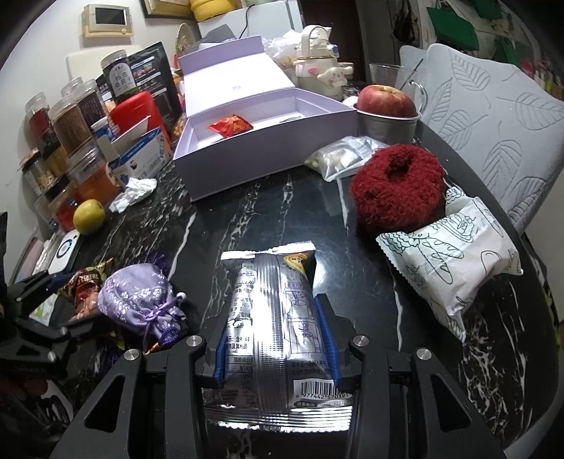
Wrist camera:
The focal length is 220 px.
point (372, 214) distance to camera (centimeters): 13.9
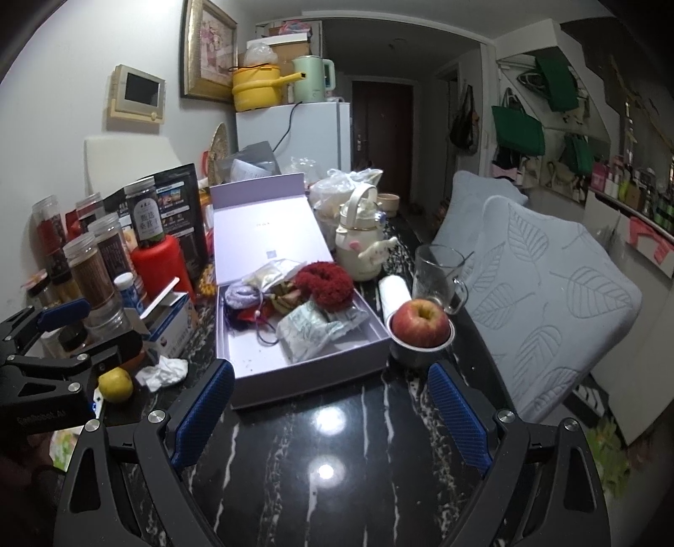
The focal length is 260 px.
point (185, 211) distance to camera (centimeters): 46.0
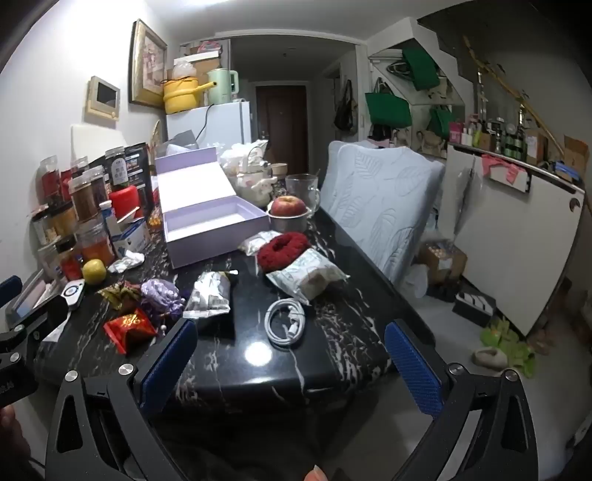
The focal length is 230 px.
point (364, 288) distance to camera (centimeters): 34.3
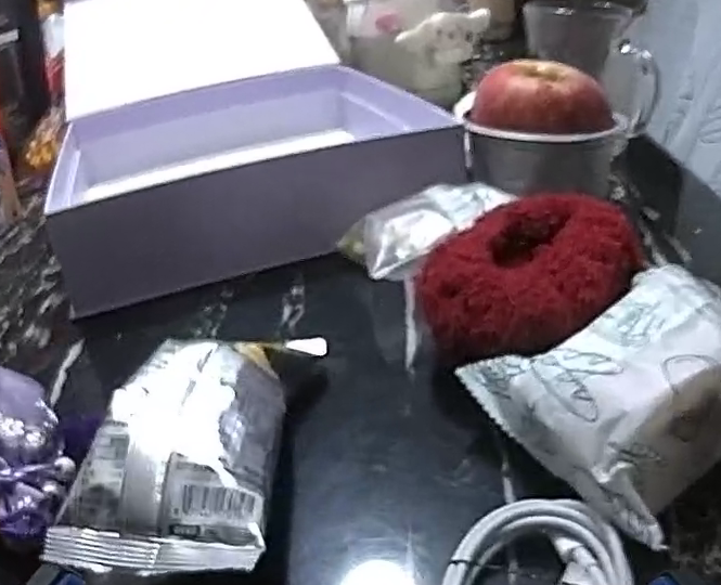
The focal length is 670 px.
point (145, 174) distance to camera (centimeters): 49.5
